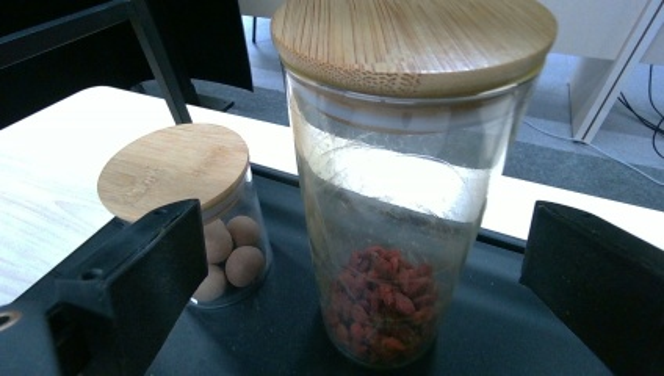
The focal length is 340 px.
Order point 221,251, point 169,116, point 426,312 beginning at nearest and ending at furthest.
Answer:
point 426,312 < point 221,251 < point 169,116

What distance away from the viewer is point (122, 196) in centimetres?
14.4

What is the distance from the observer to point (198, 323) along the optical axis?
0.632ft

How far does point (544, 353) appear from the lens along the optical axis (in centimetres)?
17.3

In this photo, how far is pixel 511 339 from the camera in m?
0.179

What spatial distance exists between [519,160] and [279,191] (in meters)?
1.243

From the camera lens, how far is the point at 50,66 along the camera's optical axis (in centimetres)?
97.0

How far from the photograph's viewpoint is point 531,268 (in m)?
0.091

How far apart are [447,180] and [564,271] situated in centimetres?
3.4

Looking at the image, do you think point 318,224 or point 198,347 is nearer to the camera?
point 318,224

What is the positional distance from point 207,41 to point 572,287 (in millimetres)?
1474

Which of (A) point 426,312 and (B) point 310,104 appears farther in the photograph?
(A) point 426,312

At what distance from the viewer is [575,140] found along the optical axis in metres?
1.328

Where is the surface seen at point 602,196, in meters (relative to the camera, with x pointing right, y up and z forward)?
(0.890, -0.028, 1.110)

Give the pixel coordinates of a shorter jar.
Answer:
(204, 212)

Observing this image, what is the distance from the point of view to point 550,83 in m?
1.680

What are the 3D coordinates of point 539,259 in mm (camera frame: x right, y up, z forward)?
(54, -19, 88)
